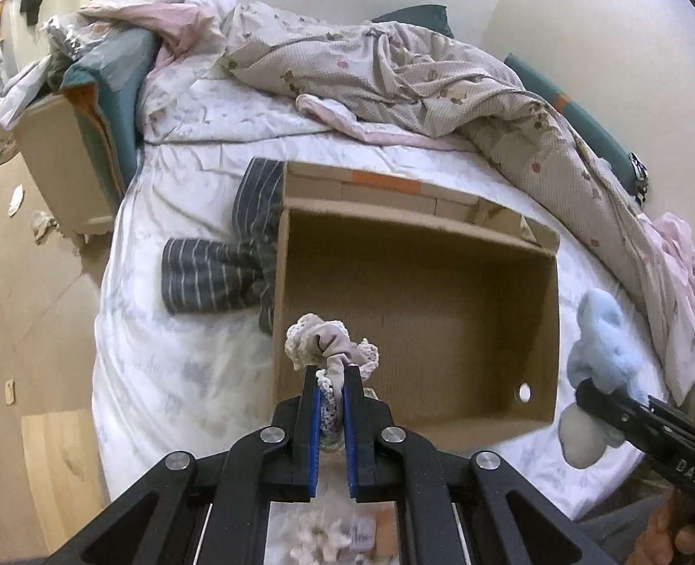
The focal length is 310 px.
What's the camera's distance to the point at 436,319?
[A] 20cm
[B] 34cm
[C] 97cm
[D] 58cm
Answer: B
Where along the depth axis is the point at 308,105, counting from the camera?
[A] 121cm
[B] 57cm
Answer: B
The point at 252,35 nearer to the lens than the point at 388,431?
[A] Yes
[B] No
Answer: B
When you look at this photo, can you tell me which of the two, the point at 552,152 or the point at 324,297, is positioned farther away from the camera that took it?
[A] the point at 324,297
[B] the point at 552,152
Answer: B
